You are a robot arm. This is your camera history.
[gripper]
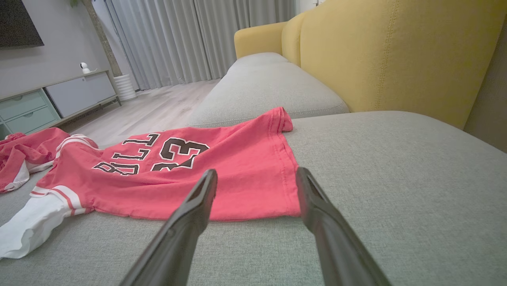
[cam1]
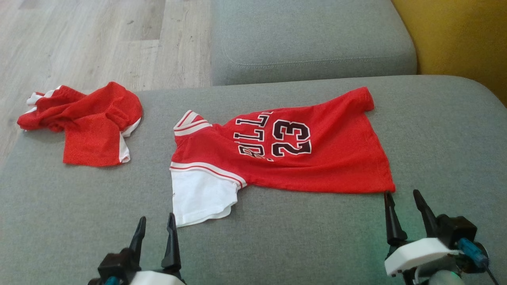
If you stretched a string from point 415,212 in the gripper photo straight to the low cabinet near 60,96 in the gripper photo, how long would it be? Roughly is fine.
278 cm
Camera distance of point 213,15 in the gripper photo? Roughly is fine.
314 cm
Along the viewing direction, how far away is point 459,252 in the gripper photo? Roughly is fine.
15 cm
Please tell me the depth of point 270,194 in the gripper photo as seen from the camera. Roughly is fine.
23 cm
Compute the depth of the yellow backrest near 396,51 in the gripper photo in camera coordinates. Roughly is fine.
46 cm
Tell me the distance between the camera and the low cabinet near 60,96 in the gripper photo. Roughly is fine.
187 cm
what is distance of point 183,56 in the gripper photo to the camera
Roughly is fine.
346 cm
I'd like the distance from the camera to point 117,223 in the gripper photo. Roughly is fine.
23 cm
